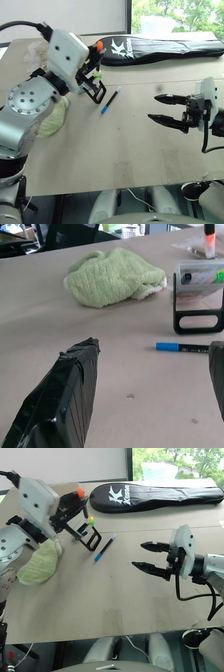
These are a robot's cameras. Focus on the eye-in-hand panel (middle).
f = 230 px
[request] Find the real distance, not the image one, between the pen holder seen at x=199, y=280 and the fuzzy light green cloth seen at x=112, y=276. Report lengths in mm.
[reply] about 167 mm
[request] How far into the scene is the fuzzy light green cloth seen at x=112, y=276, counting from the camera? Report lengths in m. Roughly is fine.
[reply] about 0.40 m
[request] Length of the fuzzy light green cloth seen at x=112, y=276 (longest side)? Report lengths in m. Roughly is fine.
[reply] about 0.18 m
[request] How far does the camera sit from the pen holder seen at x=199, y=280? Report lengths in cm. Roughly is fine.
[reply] about 29 cm
